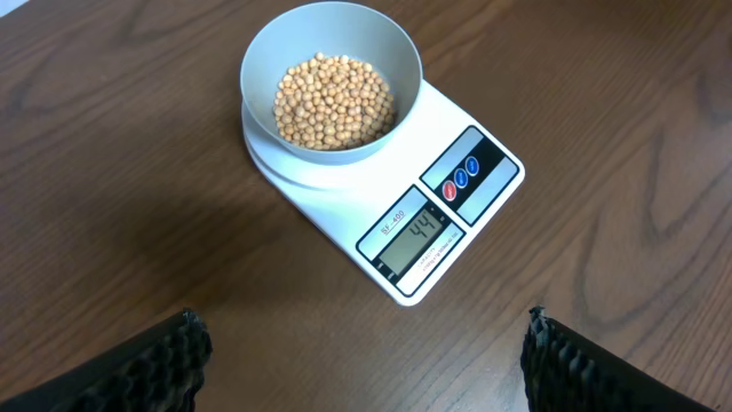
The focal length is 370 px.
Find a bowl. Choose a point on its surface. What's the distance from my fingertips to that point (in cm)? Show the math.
Where the fingertips would meet: pixel (365, 338), depth: about 9.5 cm
Bowl: pixel (334, 28), depth: about 27.9 cm
Forward = object depth - fingertip depth = 27.9 - 9.5 = 18.4 cm
Right of the fingertips: about -2.5 cm
Down from the fingertips: about -16.8 cm
Total distance = sqrt(forward^2 + right^2 + down^2) = sqrt(18.4^2 + (-2.5)^2 + (-16.8)^2) = 25.0 cm
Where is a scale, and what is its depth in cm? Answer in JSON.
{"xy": [403, 205], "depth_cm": 28.4}
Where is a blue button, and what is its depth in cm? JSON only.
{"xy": [471, 161], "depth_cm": 29.9}
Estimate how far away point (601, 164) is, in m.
0.323
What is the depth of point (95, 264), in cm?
28.3
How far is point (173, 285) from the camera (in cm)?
28.0
